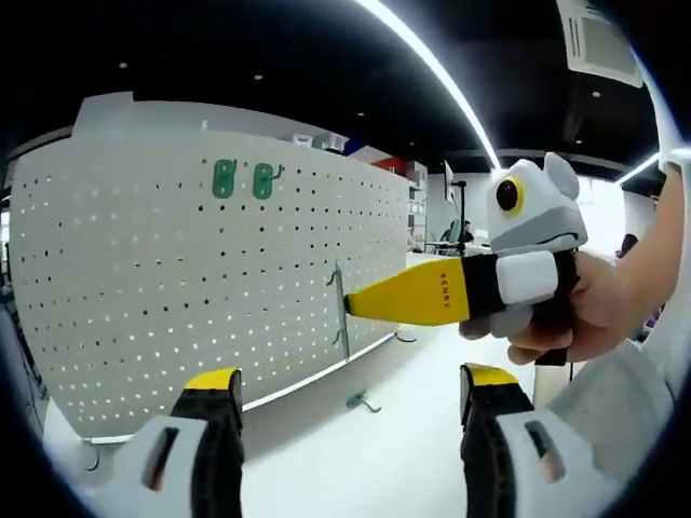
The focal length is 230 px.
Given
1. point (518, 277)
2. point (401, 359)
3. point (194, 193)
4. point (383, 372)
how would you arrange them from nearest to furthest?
1. point (518, 277)
2. point (194, 193)
3. point (383, 372)
4. point (401, 359)

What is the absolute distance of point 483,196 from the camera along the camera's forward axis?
469.0cm

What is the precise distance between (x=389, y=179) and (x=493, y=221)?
1.035 feet

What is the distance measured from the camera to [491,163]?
4268 millimetres

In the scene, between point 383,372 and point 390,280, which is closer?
point 390,280

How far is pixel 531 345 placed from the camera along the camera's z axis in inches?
4.37

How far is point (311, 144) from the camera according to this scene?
2.48 meters

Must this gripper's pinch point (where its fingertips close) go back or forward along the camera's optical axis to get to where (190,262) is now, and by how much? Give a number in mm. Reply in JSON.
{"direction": "forward", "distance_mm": 77}

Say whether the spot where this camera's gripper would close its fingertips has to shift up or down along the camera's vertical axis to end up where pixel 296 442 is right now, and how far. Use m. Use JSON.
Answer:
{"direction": "down", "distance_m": 0.179}

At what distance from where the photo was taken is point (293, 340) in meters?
0.32

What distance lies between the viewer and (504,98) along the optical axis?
2028mm

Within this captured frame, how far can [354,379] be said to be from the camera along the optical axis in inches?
14.49

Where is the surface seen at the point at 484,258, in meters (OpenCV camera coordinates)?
(0.057, -0.002, 0.084)

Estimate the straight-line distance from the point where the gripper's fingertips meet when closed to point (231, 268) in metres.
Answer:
0.18

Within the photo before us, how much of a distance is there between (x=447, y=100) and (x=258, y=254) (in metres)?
3.56

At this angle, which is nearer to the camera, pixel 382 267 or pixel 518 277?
pixel 518 277

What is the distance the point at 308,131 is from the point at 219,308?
3.55 m

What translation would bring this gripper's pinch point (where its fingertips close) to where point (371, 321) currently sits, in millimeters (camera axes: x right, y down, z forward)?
(49, 67, 334)

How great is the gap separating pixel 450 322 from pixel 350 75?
2.98 metres

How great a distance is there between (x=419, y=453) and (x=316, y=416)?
15.5 centimetres

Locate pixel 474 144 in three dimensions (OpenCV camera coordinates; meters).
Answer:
(2.584, -2.473, 3.717)

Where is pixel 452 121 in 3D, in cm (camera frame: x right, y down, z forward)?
(175.5, -241.3, 302.0)

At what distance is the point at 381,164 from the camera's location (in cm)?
422.7

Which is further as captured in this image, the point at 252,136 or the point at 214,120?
the point at 214,120

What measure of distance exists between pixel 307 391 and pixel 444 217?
5320mm

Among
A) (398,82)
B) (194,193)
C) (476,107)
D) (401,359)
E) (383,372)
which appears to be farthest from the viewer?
(476,107)

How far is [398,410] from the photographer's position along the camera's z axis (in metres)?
0.29
